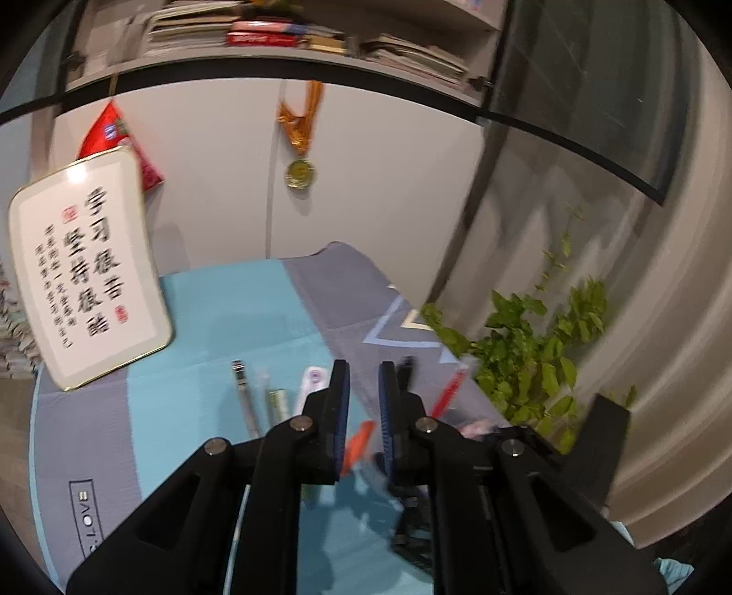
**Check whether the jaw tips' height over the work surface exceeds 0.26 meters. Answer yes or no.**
No

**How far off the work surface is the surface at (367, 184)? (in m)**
0.090 meters

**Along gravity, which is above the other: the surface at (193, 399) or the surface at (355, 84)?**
The surface at (355, 84)

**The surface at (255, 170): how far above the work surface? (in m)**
0.114 meters

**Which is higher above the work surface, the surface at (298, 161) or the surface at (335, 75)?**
The surface at (335, 75)

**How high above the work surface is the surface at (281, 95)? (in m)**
0.270 meters

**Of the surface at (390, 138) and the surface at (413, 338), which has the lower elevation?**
The surface at (413, 338)

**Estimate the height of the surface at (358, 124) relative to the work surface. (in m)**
0.227 meters

